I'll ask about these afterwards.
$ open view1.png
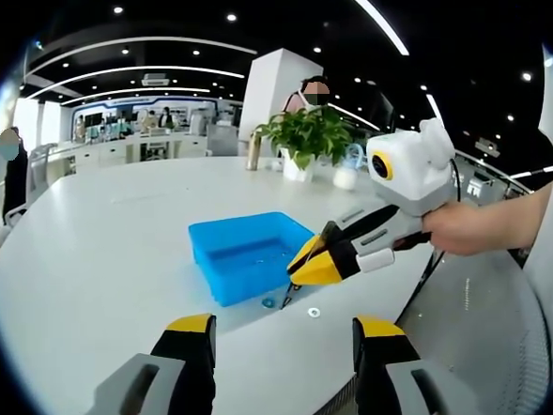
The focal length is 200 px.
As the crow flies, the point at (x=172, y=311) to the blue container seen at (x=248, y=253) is 0.152m.
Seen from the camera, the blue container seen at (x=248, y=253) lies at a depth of 0.306m.
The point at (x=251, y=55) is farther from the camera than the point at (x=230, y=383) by 2.810m.
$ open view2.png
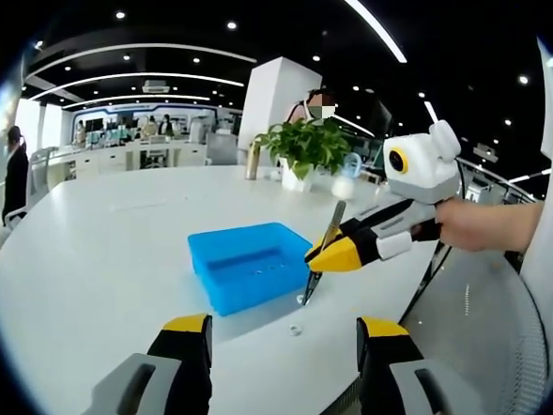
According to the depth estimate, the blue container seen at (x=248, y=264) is 0.306m from the camera.
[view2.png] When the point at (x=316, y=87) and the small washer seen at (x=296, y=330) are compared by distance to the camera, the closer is the small washer seen at (x=296, y=330).
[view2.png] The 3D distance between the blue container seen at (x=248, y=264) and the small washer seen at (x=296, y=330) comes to 0.138m.
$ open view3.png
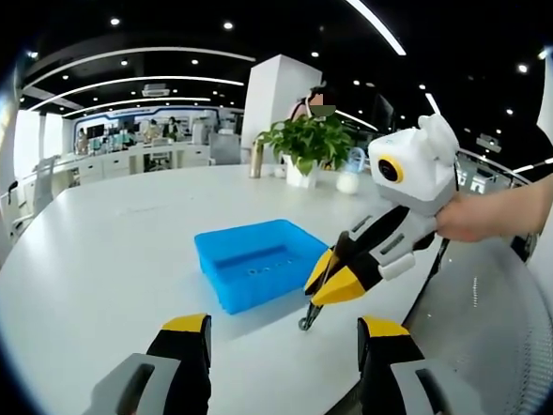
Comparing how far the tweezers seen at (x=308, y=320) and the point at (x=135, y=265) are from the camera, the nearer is the tweezers seen at (x=308, y=320).
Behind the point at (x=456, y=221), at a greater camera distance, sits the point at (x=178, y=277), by 0.130m.
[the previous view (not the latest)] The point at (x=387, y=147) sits 0.174m from the camera.
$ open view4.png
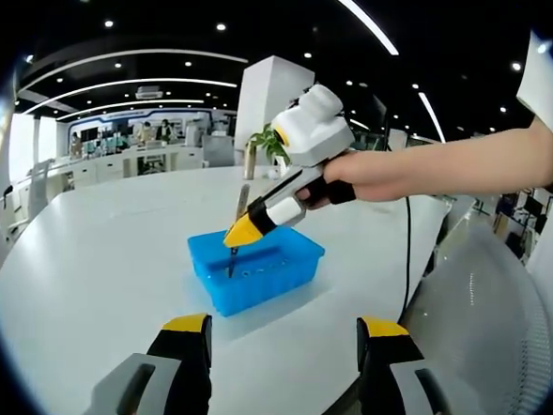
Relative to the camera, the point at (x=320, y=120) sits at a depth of 0.175m.
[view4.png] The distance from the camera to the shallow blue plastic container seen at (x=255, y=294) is 0.216m.
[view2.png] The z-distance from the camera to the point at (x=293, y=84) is 2.744m.
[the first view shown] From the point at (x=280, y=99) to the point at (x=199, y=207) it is 2.842m.
